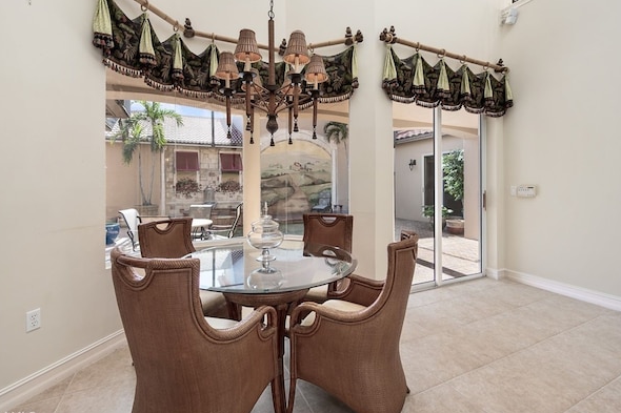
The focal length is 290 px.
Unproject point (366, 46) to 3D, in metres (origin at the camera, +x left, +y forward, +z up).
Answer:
(-0.59, 3.16, 1.71)

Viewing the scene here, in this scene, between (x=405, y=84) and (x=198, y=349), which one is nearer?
(x=198, y=349)

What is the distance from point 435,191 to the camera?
3.78 metres

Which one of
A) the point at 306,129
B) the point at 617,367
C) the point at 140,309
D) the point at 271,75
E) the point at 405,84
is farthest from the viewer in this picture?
the point at 306,129

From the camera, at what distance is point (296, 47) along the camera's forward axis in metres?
1.69

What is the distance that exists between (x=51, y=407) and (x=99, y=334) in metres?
0.56

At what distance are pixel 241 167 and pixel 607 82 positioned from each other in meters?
3.96

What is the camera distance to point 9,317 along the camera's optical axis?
1.67m

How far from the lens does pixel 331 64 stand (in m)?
3.12

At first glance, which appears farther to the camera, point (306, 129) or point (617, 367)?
point (306, 129)

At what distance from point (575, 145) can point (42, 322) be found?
5.06 metres

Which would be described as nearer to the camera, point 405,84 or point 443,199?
point 405,84

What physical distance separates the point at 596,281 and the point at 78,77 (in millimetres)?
5116

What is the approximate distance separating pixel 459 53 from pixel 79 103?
4.06 m

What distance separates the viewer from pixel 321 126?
370 centimetres

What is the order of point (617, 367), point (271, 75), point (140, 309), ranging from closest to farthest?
point (140, 309) < point (271, 75) < point (617, 367)

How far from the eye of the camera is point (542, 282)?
3686 millimetres

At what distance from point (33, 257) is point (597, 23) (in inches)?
212

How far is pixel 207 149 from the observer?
3.28m

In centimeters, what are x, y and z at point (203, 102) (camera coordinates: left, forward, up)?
(117, 316, 113)

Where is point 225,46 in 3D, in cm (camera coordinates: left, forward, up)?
(87, 297, 163)

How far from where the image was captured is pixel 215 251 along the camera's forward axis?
7.98 feet

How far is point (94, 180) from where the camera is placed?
212 cm
